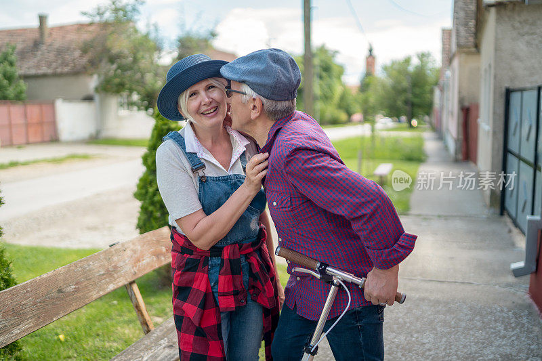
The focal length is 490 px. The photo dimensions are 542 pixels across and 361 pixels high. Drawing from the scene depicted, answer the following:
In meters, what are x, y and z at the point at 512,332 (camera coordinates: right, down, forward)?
(1.95, 1.23, 3.97)

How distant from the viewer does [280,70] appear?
1.98 meters

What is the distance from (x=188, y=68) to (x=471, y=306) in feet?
11.9

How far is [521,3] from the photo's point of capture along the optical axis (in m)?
7.96

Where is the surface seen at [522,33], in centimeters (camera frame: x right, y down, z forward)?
(416, -244, 816)

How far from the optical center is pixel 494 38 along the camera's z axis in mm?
8328

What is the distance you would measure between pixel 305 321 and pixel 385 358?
5.89ft

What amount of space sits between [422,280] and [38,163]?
54.7 ft

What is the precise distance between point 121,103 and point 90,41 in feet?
15.2

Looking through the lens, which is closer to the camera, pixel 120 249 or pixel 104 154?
pixel 120 249

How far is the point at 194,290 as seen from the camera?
2.29 metres

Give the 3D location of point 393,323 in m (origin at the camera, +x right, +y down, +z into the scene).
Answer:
(1.06, 1.24, 4.28)

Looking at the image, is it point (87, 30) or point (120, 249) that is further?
point (87, 30)

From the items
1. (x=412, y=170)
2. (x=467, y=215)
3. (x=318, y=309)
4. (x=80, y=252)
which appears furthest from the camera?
(x=412, y=170)

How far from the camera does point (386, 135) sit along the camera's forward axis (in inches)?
1129

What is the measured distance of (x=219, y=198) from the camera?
2260 mm

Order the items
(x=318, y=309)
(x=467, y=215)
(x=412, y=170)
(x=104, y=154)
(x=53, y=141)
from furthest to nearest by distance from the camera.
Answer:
(x=53, y=141)
(x=104, y=154)
(x=412, y=170)
(x=467, y=215)
(x=318, y=309)

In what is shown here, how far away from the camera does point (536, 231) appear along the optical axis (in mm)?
4293

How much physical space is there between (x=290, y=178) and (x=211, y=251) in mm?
674

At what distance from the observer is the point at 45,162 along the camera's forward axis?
18.7 m

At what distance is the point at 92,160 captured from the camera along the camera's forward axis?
760 inches

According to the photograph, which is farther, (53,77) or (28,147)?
(53,77)

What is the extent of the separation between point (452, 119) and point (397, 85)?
73.9 ft
